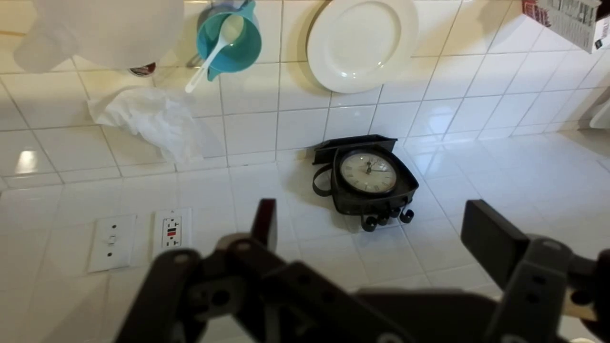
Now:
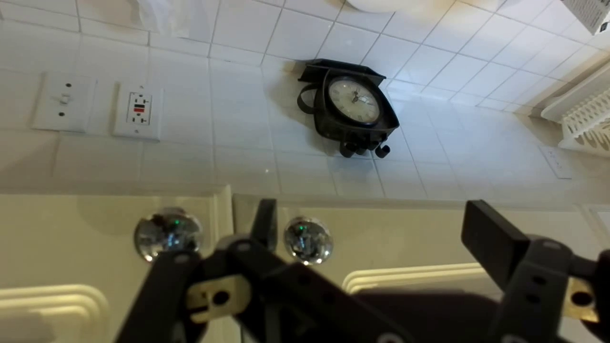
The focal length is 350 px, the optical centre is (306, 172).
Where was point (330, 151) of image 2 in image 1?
[354, 228]
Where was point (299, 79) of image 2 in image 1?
[313, 163]
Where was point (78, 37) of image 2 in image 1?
[120, 181]
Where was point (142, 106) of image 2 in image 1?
[174, 230]
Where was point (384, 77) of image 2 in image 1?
[395, 139]
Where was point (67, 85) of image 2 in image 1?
[113, 226]
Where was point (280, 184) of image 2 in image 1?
hidden
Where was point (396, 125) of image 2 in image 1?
[416, 185]
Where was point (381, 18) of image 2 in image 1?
[371, 92]
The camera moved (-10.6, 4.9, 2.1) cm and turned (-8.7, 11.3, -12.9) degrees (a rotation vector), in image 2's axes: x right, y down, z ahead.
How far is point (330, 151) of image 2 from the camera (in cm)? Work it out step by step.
Match in image 1: (354, 228)
Lens distortion: small
Without the rotation = (354, 228) rotated by (8.7, -11.3, 12.9) degrees = (277, 176)
Shift in x = 277 − 330 = -53 px
Pixels from centre = 277 − 306 = -29 px
Depth = (focal length × move right − pixels from centre × move ahead) ÷ shift = (350 × (-10.6) − (-29) × 2.1) ÷ (-53) = (-3710 − (-60.9)) ÷ (-53) = -3649.1 ÷ (-53) = 68.9 cm
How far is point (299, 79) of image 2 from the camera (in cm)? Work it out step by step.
Match in image 1: (313, 163)
Lens distortion: small
Without the rotation = (313, 163) rotated by (8.7, -11.3, 12.9) degrees = (251, 103)
Shift in x = 251 − 299 = -48 px
Pixels from centre = 251 − 306 = -55 px
Depth = (focal length × move right − pixels from centre × move ahead) ÷ shift = (350 × (-10.6) − (-55) × 2.1) ÷ (-48) = (-3710 − (-115.5)) ÷ (-48) = -3594.5 ÷ (-48) = 74.9 cm
